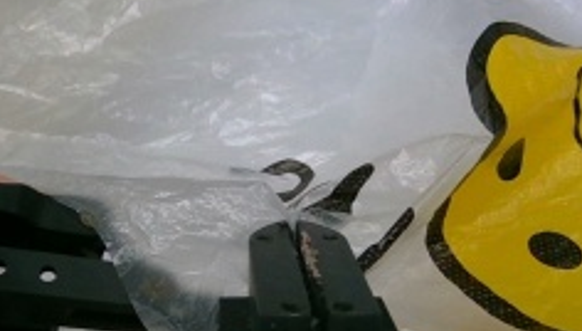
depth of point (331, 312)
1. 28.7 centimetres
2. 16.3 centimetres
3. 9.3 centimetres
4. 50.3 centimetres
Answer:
3
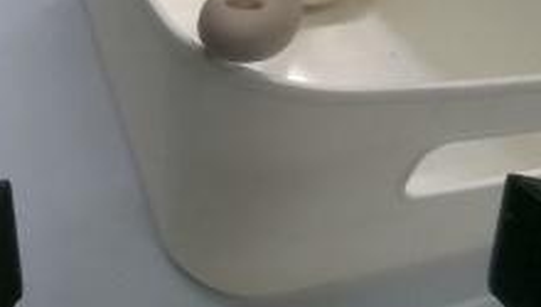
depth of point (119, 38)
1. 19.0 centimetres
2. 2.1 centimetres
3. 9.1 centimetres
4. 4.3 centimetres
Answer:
1
